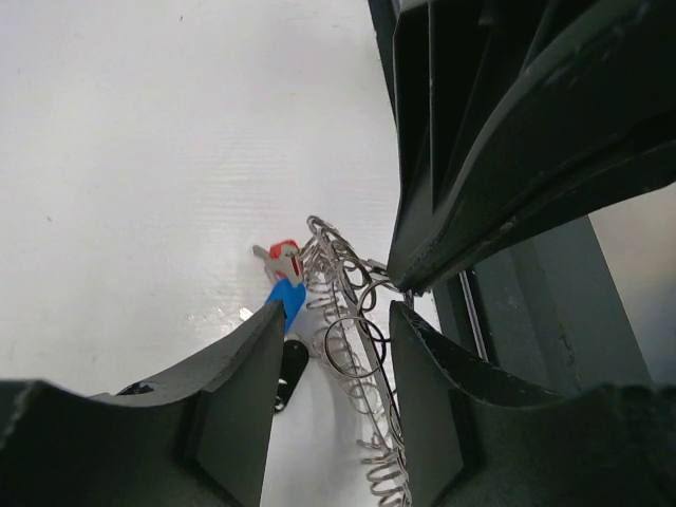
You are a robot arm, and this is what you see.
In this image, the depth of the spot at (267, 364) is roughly 11.8 centimetres.
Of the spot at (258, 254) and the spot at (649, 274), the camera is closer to the spot at (258, 254).
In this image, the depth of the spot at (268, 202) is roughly 30.4 centimetres.
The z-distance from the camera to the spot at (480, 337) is 30.3 centimetres.
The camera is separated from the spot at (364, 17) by 40.5 centimetres.
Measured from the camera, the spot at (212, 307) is 26.5 centimetres away.
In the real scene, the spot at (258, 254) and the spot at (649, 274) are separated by 33.5 centimetres, point to point.
